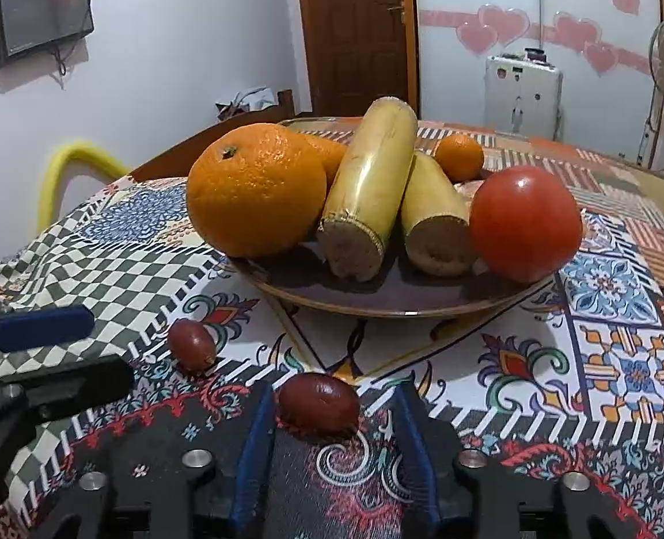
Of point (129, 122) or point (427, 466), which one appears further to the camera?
point (129, 122)

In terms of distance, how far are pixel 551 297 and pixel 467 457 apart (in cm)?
13.0

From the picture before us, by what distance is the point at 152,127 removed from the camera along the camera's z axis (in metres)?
1.41

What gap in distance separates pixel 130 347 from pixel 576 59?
221.4 cm

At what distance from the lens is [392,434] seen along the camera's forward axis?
0.366ft

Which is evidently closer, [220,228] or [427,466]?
[427,466]

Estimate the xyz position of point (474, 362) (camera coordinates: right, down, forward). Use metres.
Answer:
(0.060, 0.038, 0.137)

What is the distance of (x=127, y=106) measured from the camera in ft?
4.06

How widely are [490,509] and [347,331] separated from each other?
0.11m

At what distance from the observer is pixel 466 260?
155 millimetres

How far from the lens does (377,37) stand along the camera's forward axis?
7.271ft

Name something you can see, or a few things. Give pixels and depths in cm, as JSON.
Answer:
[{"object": "white appliance", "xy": [523, 91], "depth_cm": 132.3}, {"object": "red tomato", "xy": [526, 224], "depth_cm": 11.4}, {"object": "door", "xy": [353, 11], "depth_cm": 214.2}, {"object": "brown plate", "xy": [399, 307], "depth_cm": 13.5}, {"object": "small orange", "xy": [459, 155], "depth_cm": 22.6}]

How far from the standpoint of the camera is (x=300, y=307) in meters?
0.17

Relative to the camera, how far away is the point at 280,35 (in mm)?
2241

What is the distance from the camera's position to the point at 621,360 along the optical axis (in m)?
0.12

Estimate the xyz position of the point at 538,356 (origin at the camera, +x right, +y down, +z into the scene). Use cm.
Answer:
(9.1, 3.6, 13.4)

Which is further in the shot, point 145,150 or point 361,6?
point 361,6

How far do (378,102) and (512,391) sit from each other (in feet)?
0.57
